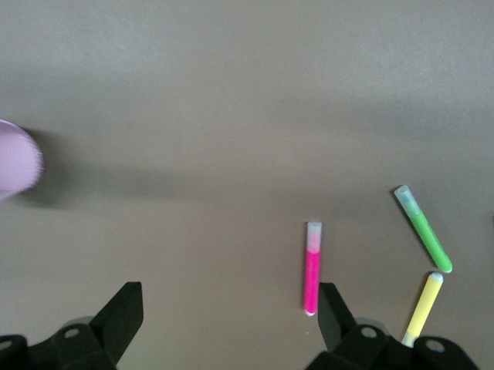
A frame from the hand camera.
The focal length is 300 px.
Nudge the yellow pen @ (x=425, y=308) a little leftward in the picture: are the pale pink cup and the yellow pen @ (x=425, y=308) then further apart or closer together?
Closer together.
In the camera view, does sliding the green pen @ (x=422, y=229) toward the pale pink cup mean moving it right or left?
Left.
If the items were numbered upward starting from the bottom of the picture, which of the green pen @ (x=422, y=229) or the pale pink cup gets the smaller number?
The green pen.
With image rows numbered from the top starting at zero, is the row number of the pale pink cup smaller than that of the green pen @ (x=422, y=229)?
Yes.
